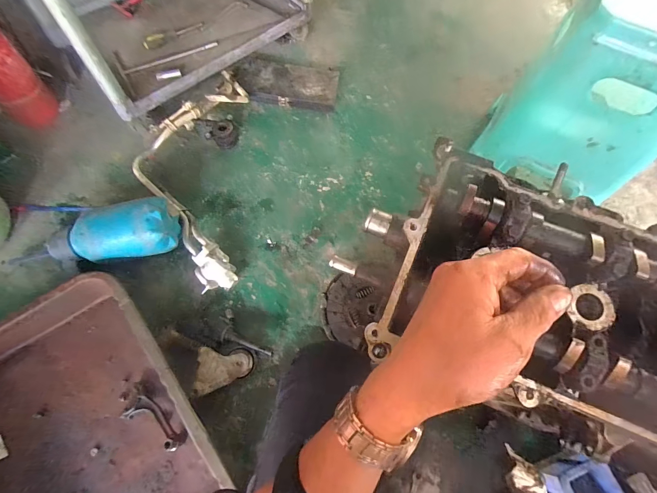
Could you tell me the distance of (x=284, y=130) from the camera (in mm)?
1014

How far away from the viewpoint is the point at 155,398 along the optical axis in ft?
2.260

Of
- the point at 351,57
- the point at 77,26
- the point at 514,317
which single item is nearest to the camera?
the point at 514,317

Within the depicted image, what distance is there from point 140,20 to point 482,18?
50.60 inches

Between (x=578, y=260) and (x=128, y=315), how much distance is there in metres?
0.739

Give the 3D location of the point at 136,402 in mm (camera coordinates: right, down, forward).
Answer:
(-397, 322, 687)

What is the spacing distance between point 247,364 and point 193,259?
0.271 metres

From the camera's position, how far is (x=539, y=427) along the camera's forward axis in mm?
570

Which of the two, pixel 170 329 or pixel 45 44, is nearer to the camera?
pixel 170 329

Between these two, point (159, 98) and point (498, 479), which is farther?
point (159, 98)

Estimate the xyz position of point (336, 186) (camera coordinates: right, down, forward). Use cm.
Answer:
(2.4, -17.1, 94.1)

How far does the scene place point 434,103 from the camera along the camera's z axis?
1.122 meters

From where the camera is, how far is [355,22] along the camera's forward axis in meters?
1.222

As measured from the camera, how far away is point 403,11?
51.24 inches

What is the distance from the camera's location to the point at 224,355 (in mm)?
715

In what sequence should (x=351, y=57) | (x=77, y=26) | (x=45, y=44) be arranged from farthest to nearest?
(x=351, y=57) > (x=45, y=44) > (x=77, y=26)

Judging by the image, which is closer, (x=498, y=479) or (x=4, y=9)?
(x=498, y=479)

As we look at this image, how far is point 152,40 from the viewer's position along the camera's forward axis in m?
0.901

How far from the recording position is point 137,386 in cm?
69.4

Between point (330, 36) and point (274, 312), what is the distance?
1016 millimetres

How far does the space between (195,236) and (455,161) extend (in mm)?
640

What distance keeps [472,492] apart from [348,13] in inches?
57.98

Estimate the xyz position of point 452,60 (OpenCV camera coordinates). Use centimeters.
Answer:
(47.0, -70.2, 125.9)
